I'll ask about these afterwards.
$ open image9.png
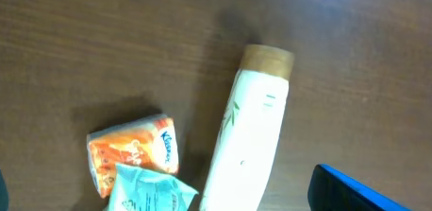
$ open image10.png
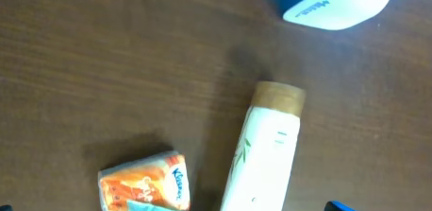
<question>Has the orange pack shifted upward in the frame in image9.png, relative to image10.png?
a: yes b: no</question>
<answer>a</answer>
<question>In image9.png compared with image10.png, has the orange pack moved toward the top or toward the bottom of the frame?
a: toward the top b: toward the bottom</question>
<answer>a</answer>
